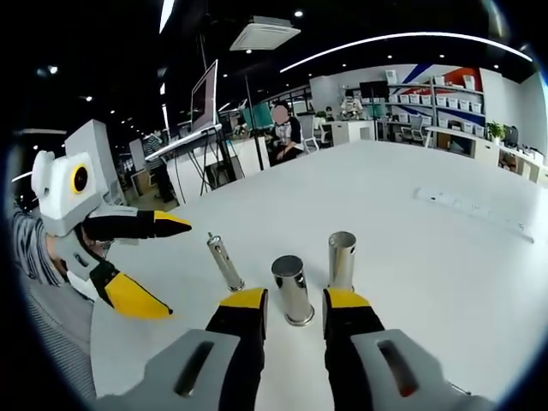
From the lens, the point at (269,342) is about 11.6 cm away.
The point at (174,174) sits 163.4 cm from the camera.
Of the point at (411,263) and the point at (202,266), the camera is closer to the point at (411,263).
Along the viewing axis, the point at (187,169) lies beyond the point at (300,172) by 123.5 cm.
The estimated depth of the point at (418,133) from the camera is 324.4 cm.
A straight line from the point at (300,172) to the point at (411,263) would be 38.4 cm long.
